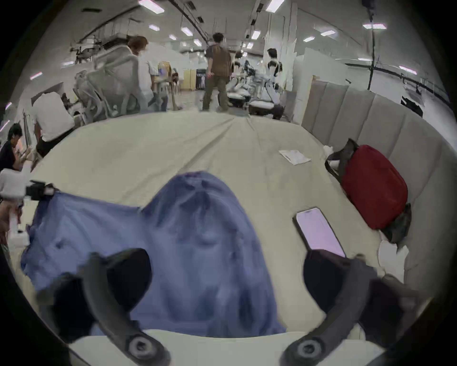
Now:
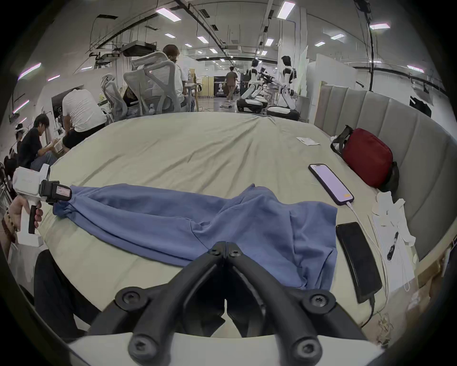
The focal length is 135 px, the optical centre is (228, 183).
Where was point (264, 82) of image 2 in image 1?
[247, 75]
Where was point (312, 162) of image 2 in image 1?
[299, 205]
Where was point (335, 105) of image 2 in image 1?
[330, 106]
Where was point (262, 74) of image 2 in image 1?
[246, 67]
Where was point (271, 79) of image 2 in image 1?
[255, 72]
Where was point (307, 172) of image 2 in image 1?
[290, 228]
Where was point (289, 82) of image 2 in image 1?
[274, 75]
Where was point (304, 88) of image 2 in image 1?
[290, 82]
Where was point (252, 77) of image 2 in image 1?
[235, 70]
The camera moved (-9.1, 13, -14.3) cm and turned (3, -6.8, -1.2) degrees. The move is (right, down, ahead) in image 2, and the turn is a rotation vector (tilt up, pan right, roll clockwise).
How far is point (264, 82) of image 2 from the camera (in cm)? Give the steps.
Match in image 1: (247, 75)
Lens distortion: too large to triangulate
Depth by eye ~ 271.1 cm
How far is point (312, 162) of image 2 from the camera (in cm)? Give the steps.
Match in image 1: (299, 205)
Lens distortion: too large to triangulate
Depth by eye ~ 39.5 cm
